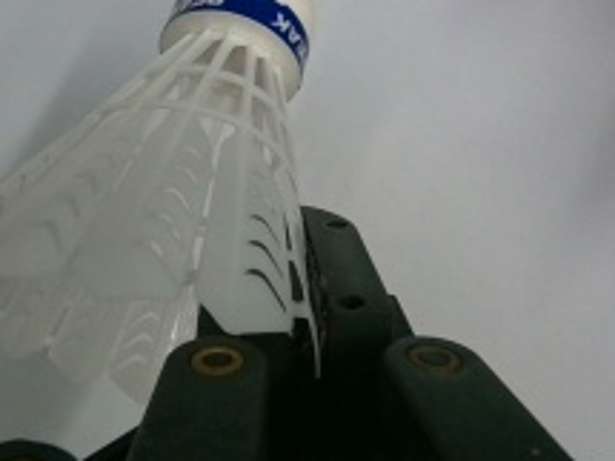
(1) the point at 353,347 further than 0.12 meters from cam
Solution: No.
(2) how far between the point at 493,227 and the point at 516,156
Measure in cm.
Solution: 2.5 centimeters.
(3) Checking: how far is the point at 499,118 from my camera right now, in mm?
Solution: 211 millimeters.
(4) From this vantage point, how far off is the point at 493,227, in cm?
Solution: 20.9 centimeters.
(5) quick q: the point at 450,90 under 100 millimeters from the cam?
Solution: No.
